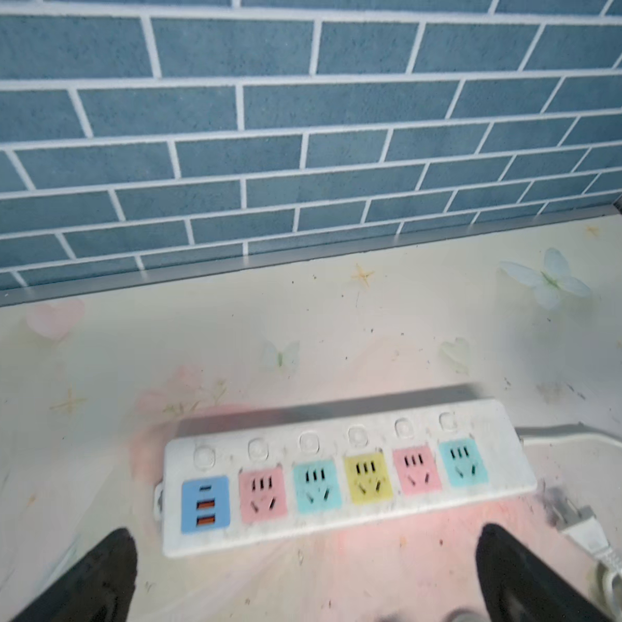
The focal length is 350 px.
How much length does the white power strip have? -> 12 inches
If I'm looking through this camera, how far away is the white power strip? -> 11 inches
